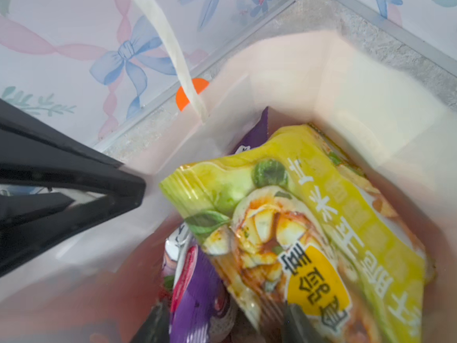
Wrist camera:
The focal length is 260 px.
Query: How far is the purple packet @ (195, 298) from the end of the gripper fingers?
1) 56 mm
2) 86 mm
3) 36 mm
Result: 3
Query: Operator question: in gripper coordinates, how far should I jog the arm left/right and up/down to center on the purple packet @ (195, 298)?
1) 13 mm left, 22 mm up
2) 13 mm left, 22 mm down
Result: 2
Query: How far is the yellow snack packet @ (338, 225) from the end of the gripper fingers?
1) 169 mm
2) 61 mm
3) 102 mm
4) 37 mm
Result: 2
